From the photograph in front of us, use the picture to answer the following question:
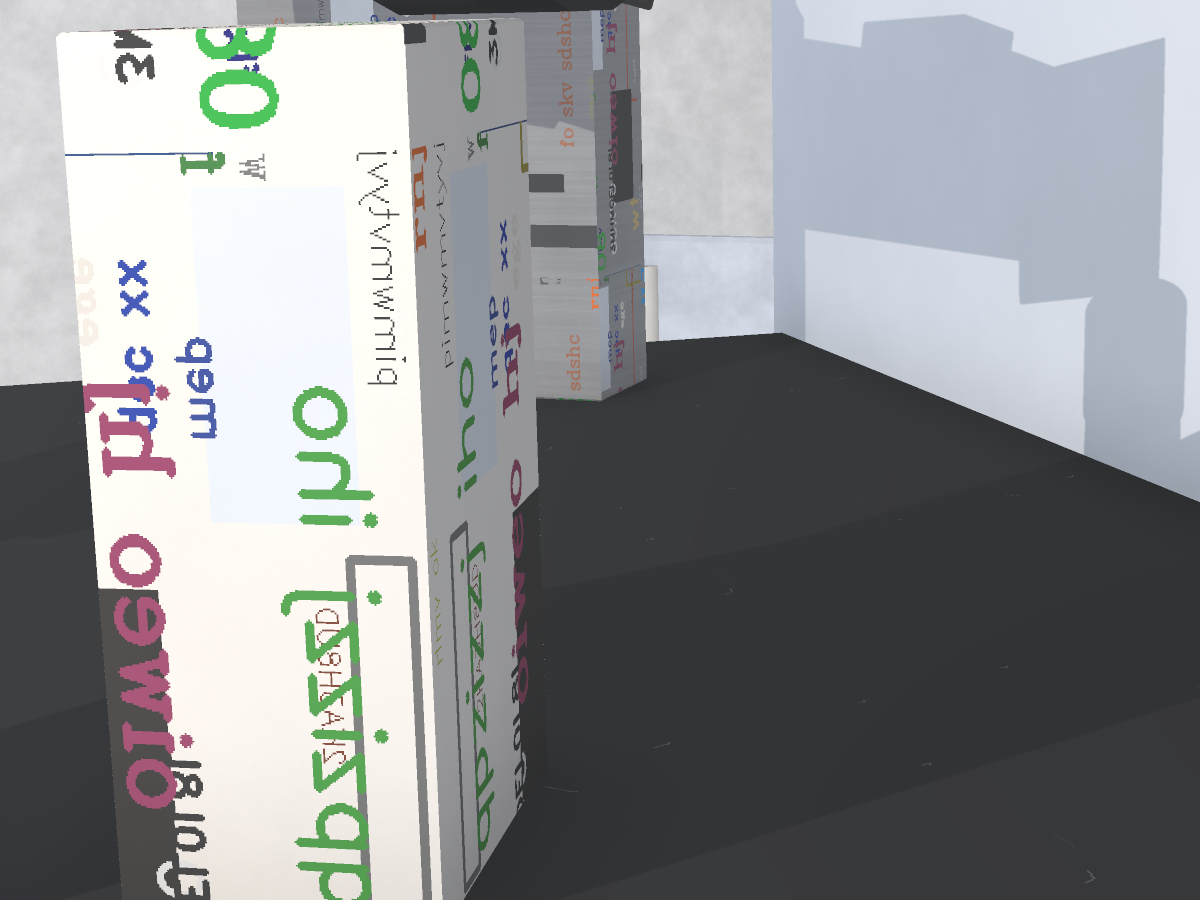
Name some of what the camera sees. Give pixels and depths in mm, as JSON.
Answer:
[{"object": "box", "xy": [310, 449], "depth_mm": 382}]

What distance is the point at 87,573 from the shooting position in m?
0.662

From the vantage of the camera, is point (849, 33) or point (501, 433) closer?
point (501, 433)

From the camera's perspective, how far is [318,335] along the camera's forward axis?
1.238ft

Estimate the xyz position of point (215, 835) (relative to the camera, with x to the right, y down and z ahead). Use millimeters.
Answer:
(-73, 73, 402)

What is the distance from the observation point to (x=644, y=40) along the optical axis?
389.1 cm

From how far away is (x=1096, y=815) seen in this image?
447 mm

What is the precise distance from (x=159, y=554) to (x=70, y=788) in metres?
0.110

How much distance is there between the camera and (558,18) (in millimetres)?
896

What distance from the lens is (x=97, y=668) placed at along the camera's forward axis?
0.566m

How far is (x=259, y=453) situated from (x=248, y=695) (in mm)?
46

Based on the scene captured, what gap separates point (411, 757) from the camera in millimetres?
391

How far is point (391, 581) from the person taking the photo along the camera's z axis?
1.262 ft

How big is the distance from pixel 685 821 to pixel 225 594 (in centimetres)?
11.7

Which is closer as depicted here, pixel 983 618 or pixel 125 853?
pixel 125 853

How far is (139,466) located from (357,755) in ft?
0.219

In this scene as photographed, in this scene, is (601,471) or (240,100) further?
(601,471)

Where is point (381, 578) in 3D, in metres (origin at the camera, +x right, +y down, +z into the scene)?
(-0.040, 0.023, 0.385)
